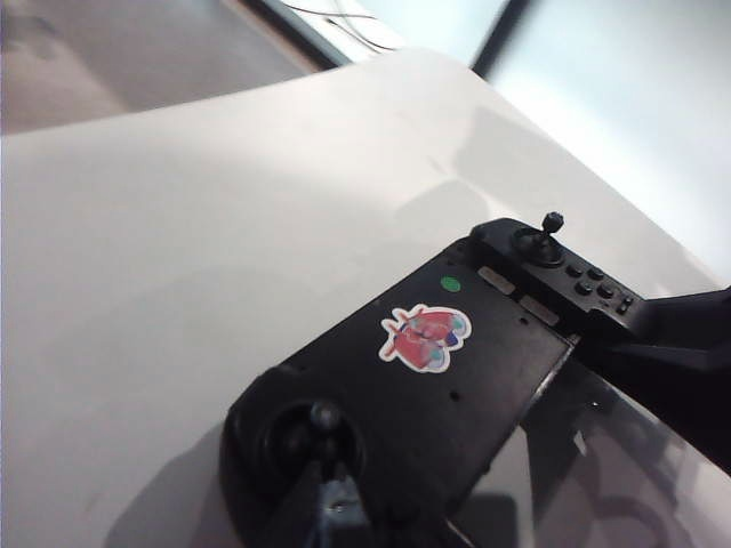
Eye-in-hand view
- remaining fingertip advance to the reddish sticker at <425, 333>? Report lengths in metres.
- About 0.120 metres.
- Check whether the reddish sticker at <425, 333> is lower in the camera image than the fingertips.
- No.
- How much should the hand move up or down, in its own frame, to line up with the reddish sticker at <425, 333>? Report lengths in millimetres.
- 52 millimetres down.
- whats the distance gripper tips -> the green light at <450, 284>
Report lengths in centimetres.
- About 16.6 centimetres.
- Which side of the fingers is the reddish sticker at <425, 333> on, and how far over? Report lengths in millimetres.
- 30 millimetres to the right.
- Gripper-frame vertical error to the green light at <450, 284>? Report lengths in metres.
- 0.046 metres down.
